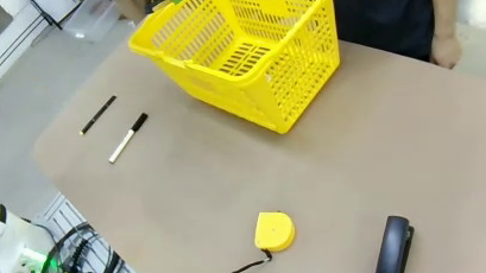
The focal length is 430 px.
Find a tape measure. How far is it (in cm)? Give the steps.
Location: (273, 230)
Endpoints: (254, 232), (295, 232)
Apparent span = 295 - 254 = 41 px
Physical span ~ 6.2 cm
Distance from the camera = focal length * physical span / apparent span = 430 * 6.2 / 41 = 65.0 cm
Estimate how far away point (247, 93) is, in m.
0.65
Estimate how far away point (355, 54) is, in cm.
80.2
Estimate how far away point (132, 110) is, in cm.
99.1
